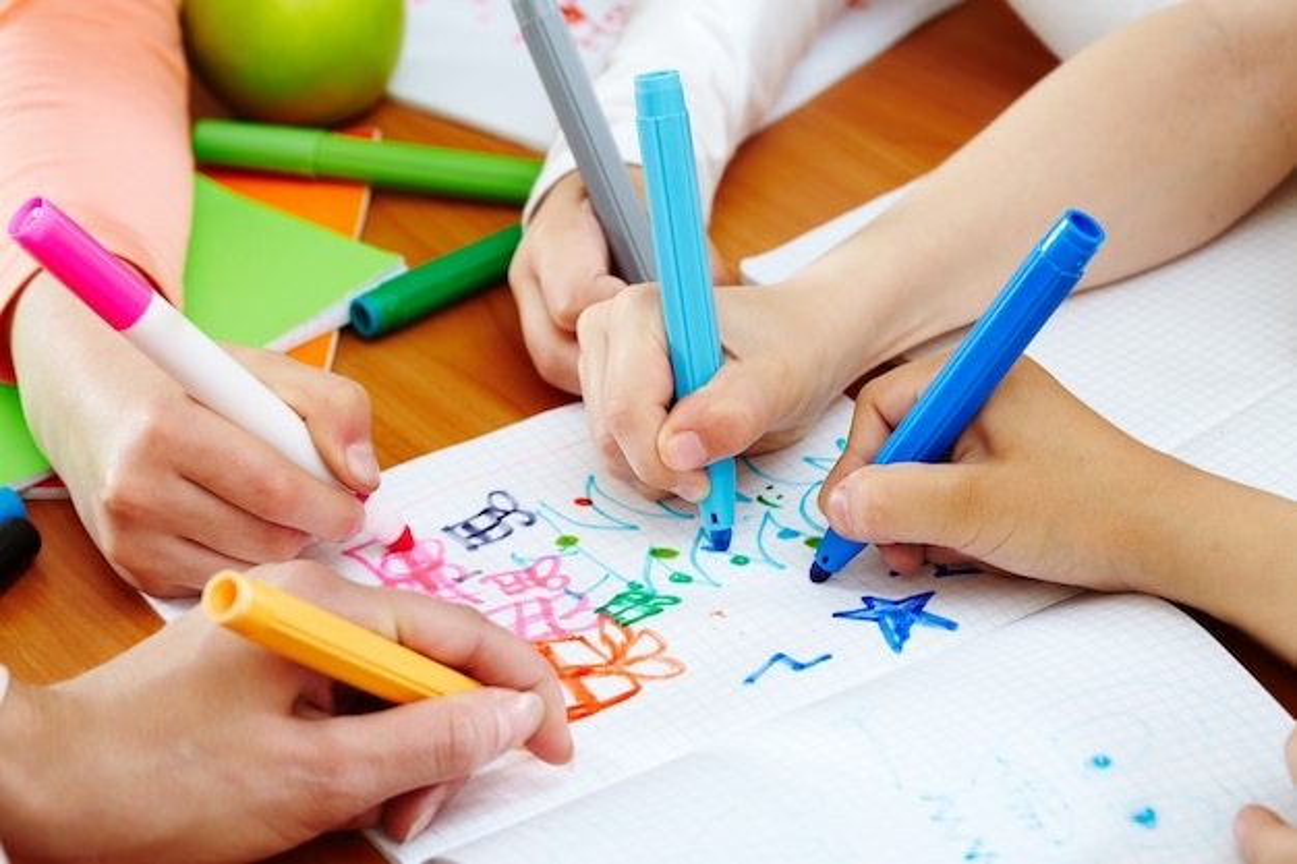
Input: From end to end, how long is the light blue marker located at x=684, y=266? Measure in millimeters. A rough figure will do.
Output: 134
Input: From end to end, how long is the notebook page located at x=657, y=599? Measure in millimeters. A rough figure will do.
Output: 219
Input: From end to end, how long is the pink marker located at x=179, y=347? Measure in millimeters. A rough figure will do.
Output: 141
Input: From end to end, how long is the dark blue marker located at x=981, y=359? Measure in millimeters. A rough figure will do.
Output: 126
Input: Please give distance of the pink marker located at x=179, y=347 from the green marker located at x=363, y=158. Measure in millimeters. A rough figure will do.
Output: 259
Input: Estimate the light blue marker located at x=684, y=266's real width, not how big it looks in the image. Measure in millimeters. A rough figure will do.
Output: 13
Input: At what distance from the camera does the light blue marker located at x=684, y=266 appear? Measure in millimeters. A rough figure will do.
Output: 714
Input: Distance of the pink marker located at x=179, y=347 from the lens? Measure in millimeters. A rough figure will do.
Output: 694
